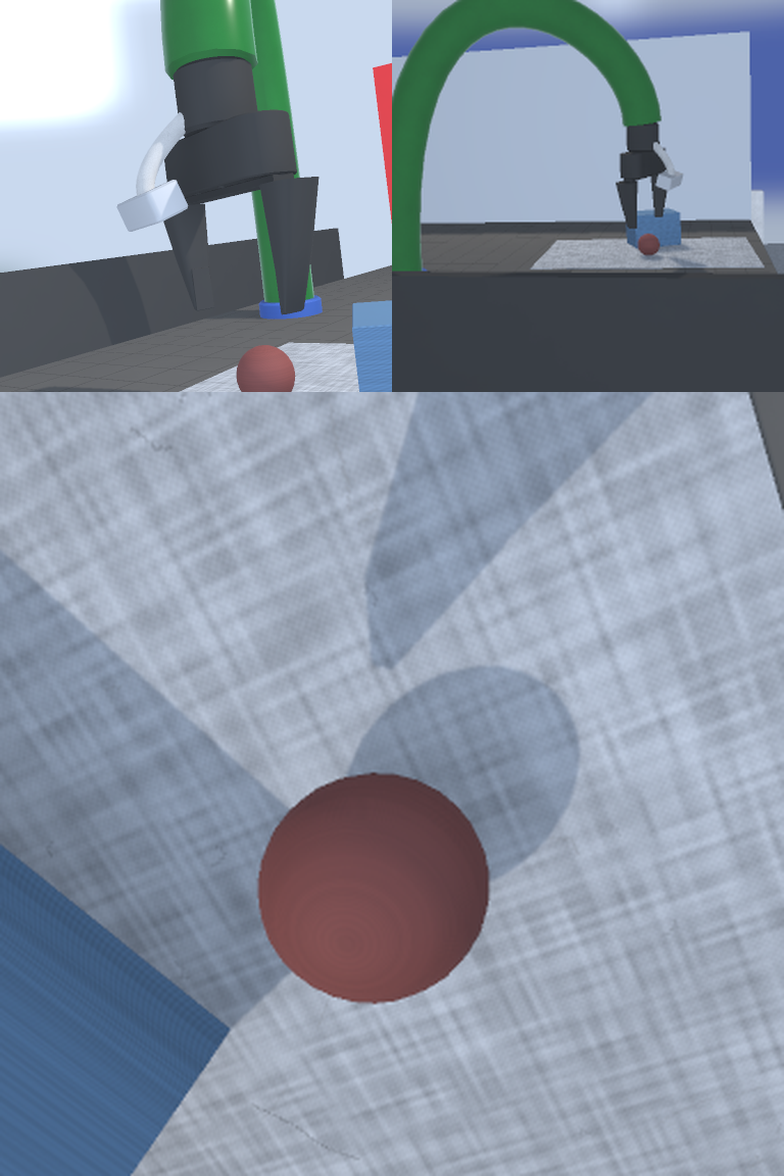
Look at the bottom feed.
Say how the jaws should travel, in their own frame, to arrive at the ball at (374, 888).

left: 9 mm / up: 6 mm / forward: 28 mm

